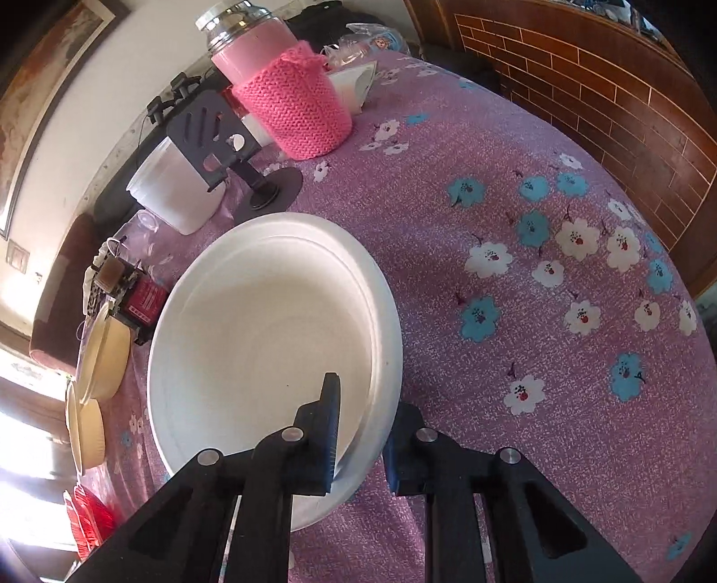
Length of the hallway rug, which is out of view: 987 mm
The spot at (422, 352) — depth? 137 millimeters.
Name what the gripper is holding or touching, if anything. The rim of a white bowl
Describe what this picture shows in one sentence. A black two-fingered gripper is at the rim of a white bowl on a table with a purple floral cover, with a pink-topped flask, a black stand and several containers around it.
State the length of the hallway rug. The hallway rug is 987 mm long.
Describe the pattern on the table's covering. It has white and blue flowers scattered over a purple background.
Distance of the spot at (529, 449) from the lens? 98 millimeters.
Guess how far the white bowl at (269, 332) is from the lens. 162 millimeters.
